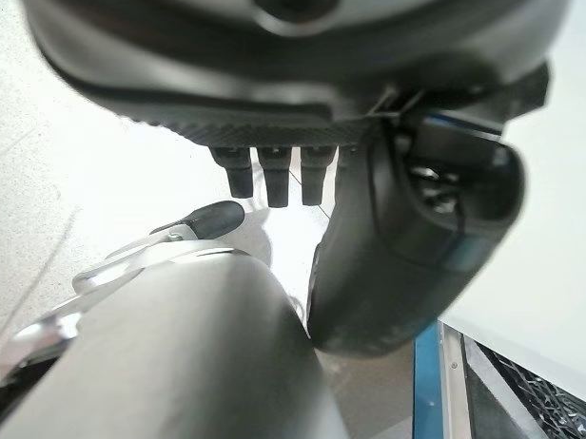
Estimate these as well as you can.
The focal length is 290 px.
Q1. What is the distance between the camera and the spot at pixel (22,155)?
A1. 23.0 inches

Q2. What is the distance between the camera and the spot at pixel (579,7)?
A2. 3.9 inches

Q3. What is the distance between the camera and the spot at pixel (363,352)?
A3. 2.8 inches

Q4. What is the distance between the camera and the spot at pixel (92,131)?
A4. 23.7 inches

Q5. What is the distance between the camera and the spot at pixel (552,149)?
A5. 5.3 inches

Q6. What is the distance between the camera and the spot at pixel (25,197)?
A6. 23.2 inches

